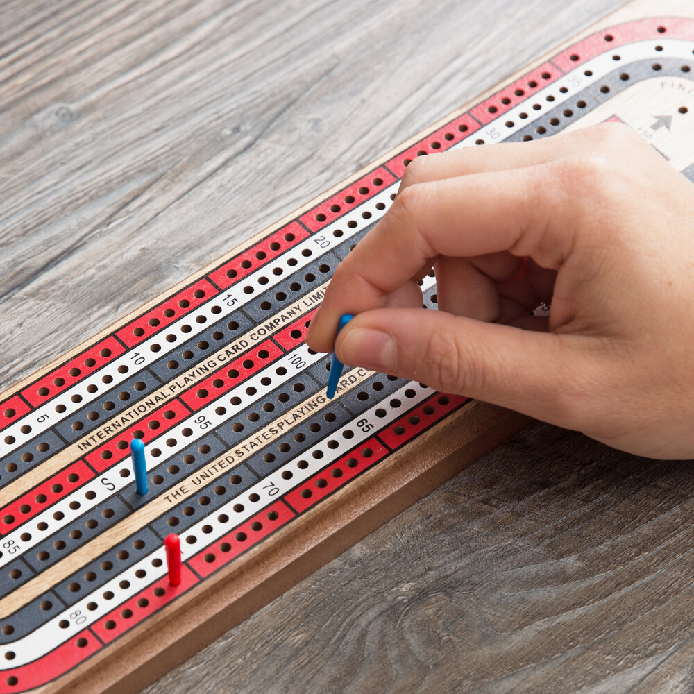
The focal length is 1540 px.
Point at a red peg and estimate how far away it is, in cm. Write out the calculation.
Location: (173, 558)
Opposite edges: (171, 533), (175, 585)
Span in pixels = √((175 - 171)² + (585 - 533)²) = 52 px
Physical span ≈ 1.4 cm
Distance = focal length × physical span / span in pixels = 1540 × 1.4 / 52 = 41.5 cm
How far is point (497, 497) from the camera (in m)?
0.455
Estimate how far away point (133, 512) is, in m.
0.435
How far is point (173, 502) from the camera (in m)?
0.437
